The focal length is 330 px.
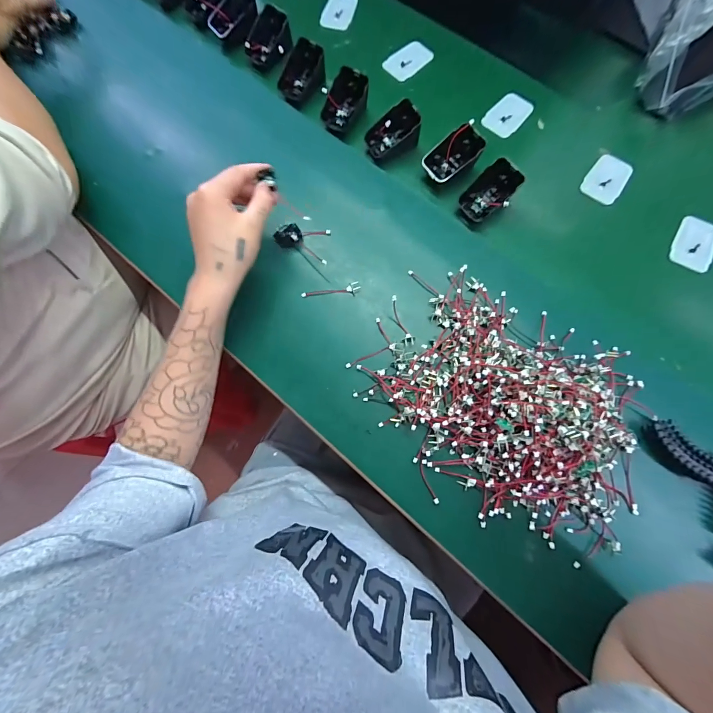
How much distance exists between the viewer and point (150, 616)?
0.164 metres

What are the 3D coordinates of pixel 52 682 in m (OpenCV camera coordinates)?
(-0.116, 0.125, 0.126)

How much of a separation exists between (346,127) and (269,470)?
19.31 inches

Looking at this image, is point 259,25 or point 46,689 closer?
point 46,689

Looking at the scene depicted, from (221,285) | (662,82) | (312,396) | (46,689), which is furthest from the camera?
(662,82)

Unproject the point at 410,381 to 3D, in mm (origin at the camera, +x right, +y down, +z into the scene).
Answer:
(59, 27, 356)

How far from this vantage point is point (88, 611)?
0.159 meters

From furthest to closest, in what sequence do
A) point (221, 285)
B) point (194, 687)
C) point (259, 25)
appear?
point (259, 25), point (221, 285), point (194, 687)

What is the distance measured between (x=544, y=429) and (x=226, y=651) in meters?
0.287

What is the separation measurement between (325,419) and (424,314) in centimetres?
16.2

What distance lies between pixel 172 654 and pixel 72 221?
0.488m

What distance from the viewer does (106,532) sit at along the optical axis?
0.658ft

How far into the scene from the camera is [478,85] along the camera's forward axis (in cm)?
46.0

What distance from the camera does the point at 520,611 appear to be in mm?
326

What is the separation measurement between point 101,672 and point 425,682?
19.1 cm

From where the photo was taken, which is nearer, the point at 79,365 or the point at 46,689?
the point at 46,689

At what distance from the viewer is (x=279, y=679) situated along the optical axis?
16.2 cm

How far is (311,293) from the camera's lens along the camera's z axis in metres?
0.389

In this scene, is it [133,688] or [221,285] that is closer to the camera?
[133,688]

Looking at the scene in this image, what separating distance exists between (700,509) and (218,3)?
862 millimetres

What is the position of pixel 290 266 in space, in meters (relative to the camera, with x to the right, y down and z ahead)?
(-0.080, -0.108, 0.395)

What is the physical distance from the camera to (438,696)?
20.9 cm

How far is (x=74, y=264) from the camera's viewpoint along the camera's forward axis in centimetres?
42.7
